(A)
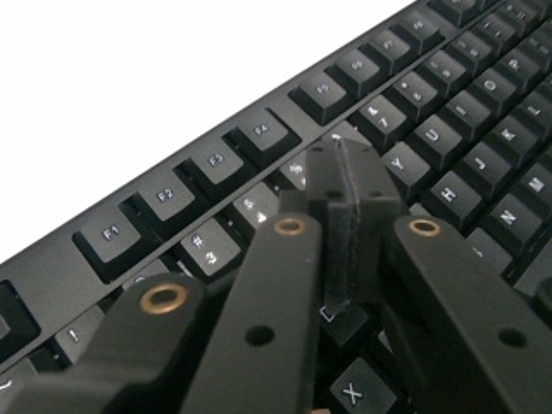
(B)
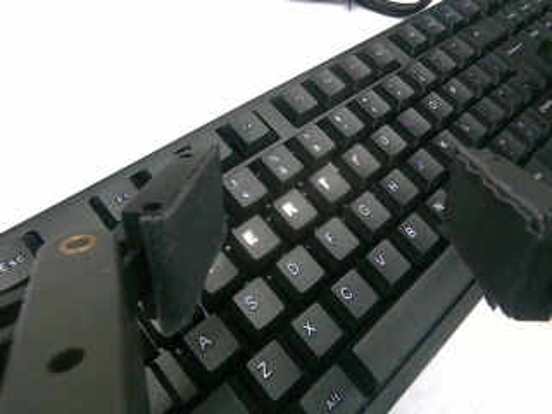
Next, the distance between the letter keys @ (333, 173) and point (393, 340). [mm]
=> 68 millimeters
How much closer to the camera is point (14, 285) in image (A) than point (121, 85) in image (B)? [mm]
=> 82 millimeters
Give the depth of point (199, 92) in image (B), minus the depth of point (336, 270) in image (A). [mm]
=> 106 millimeters
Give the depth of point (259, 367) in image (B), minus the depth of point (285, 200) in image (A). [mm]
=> 26 millimeters
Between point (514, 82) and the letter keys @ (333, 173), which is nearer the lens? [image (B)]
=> the letter keys @ (333, 173)
